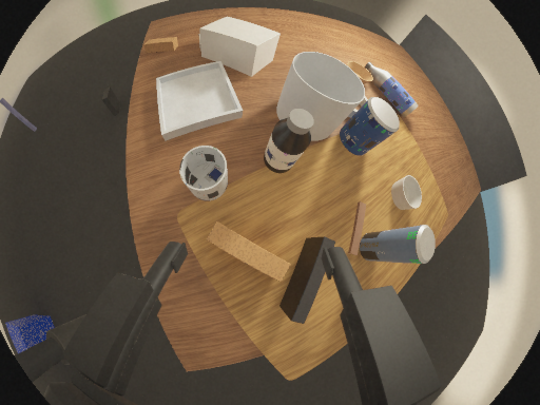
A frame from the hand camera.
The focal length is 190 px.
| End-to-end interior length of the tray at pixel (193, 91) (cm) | 14.9 |
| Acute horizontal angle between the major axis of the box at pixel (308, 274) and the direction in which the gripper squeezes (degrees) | 69 |
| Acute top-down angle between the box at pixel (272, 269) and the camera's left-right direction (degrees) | 30 |
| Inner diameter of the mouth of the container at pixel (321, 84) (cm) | 12.5 |
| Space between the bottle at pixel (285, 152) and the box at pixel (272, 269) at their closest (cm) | 11.6 |
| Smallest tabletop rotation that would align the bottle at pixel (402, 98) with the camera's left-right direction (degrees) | 49 |
